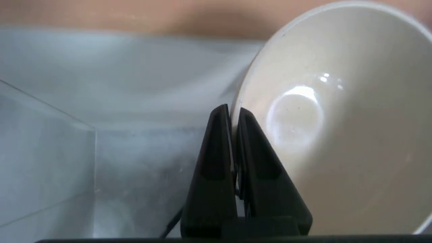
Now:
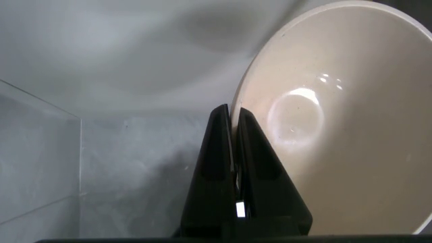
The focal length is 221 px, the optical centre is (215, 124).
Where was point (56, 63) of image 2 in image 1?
[94, 102]
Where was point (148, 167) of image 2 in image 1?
[150, 170]
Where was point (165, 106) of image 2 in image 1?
[165, 122]
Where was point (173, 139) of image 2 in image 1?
[172, 146]
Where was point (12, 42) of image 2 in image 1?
[74, 95]
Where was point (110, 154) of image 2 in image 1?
[119, 159]
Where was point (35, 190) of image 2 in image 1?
[67, 186]
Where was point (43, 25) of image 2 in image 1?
[95, 88]
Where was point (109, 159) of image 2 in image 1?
[118, 162]
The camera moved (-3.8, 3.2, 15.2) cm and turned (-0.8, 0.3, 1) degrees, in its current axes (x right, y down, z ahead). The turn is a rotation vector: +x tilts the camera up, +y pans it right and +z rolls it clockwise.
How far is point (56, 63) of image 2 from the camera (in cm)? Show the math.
In image 1: (94, 102)
Lens distortion: small
Without the rotation = (94, 102) rotated by (0.8, -0.3, -1) degrees = (92, 101)
Disparity in y = 101 − 63 = 38 px
Pixels from centre = 101 − 124 = -23 px
Depth = (focal length × move down − pixels from centre × move ahead) ÷ disparity = (221 × 3.2 − (-23) × 15.2) ÷ 38 = (707.2 − (-349.6)) ÷ 38 = 1056.8 ÷ 38 = 27.8 cm
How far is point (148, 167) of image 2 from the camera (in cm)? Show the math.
In image 1: (150, 170)
Lens distortion: small
Without the rotation = (150, 170) rotated by (0.8, -0.3, -1) degrees = (150, 168)
Disparity in x = 150 − 148 = 2 px, too small to triangulate
Depth by eye ≈ 73.0 cm
